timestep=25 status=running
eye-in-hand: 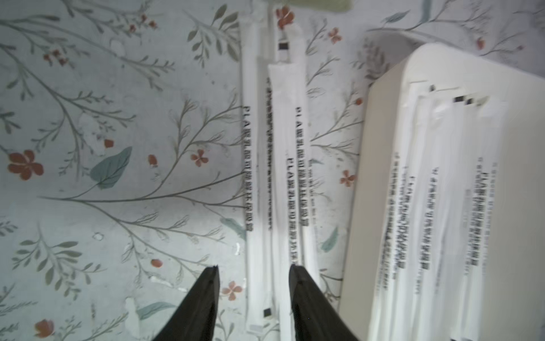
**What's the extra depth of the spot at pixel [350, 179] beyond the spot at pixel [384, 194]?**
3.6 cm.

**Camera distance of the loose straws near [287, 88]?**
14.5 cm.

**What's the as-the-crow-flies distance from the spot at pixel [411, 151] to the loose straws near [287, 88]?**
11.7 cm.

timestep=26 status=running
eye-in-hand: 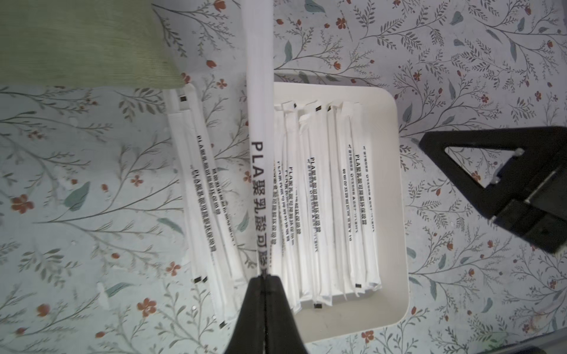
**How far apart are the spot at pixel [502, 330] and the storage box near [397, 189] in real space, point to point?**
30.4 cm.

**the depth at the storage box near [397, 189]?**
25.0 cm.

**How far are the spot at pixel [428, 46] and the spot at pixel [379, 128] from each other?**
16.7 cm.

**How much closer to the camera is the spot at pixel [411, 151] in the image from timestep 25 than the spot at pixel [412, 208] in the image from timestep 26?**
12.5 cm.

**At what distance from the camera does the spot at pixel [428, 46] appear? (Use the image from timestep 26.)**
30.4 cm.

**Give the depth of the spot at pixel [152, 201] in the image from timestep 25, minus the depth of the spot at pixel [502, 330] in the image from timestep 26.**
-17.9 cm.

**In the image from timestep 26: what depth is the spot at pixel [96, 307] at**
20.6 cm.

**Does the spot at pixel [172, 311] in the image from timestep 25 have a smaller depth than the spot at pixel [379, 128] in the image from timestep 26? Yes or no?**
Yes.

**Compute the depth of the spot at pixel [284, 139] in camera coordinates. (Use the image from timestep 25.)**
14.8 cm.

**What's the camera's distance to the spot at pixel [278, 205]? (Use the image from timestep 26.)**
23.6 cm.

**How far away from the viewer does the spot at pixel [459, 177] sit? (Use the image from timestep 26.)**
16.7 cm.

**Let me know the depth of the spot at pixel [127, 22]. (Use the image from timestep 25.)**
12.5 cm.

